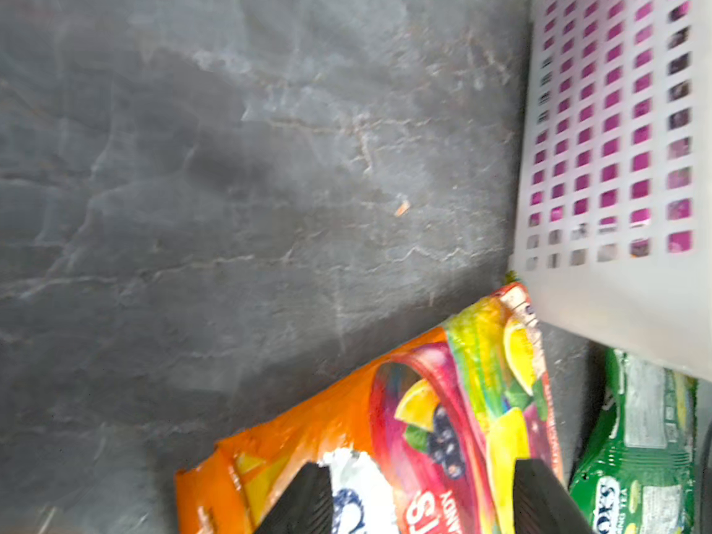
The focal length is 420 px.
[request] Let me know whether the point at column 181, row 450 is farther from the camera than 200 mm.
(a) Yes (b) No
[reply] (b)
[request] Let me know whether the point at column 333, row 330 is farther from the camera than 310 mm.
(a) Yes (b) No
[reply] (b)
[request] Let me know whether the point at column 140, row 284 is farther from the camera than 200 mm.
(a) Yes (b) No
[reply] (b)
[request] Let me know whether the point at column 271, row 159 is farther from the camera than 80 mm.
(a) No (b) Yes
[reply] (b)
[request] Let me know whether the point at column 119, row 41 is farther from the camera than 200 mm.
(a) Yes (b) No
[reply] (b)
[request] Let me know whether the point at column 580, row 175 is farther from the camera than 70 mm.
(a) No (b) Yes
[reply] (b)
